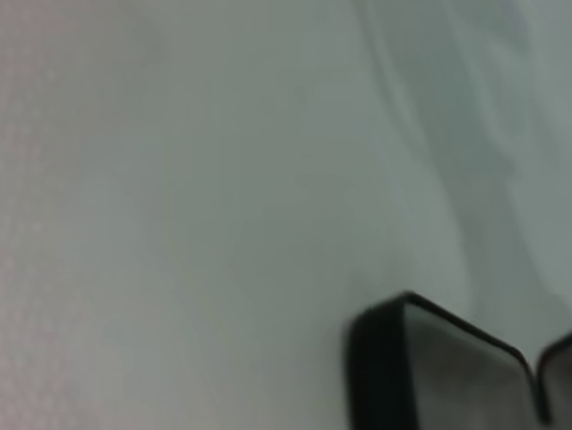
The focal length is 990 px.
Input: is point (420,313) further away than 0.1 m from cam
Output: yes
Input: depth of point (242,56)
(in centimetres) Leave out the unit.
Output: 20.8
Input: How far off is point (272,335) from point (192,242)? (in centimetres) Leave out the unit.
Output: 2.4
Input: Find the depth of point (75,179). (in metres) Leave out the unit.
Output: 0.154
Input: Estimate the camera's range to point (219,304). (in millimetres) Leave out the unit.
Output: 172
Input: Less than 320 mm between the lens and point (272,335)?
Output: yes
